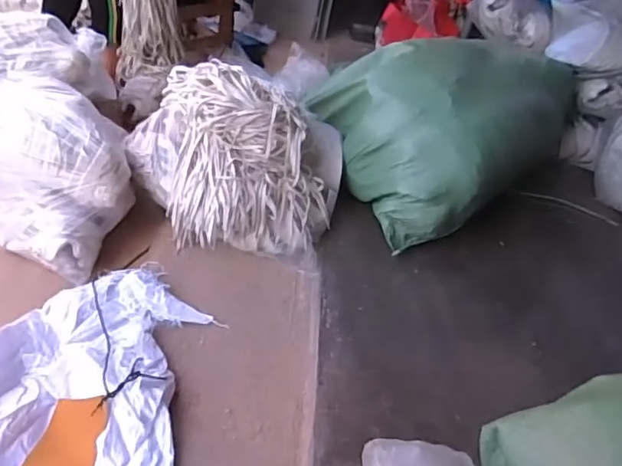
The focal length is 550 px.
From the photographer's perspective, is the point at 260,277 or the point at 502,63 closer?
the point at 260,277

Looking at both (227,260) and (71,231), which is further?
(227,260)

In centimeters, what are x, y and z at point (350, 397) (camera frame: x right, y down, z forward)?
(8.0, 33.2, 111.0)

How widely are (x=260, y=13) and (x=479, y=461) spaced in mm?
2295

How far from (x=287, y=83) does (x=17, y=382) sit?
144.2cm

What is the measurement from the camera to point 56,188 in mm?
1237

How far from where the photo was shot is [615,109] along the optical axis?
2.068 meters

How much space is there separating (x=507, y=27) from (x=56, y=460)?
2.102 m

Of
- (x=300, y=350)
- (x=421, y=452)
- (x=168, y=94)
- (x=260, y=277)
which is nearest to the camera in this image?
(x=421, y=452)

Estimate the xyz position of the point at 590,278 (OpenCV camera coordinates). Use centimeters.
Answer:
(82.9, 13.5, 162.8)

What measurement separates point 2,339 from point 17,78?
30.93 inches

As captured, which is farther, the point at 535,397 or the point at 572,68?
the point at 572,68

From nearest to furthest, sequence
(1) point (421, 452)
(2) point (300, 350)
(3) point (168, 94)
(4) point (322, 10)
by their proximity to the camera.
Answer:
(1) point (421, 452), (2) point (300, 350), (3) point (168, 94), (4) point (322, 10)

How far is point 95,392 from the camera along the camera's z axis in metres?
1.012

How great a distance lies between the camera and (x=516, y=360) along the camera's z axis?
1317mm

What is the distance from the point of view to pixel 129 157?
136.8 centimetres

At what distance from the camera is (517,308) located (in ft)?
4.699

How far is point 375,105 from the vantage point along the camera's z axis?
4.684 feet

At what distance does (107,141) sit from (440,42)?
3.403 feet

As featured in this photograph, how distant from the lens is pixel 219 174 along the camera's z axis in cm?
131.7

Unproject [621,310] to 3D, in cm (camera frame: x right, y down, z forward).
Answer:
(92.7, 23.2, 164.0)

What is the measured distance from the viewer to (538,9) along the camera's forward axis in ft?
7.004

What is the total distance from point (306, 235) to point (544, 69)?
1.056 m
